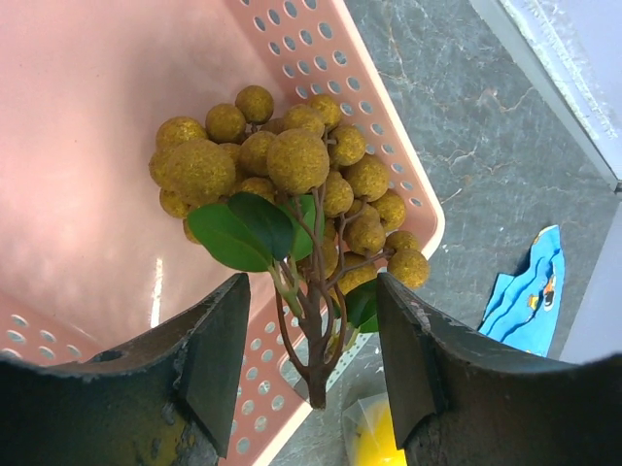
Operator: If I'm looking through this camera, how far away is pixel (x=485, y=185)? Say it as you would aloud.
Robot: Four hundred sixteen millimetres
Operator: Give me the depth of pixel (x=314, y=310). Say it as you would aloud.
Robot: One hundred forty-six millimetres
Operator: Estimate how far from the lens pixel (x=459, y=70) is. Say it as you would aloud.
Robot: Three hundred forty-eight millimetres
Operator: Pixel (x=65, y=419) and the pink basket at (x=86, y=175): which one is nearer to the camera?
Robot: Pixel (x=65, y=419)
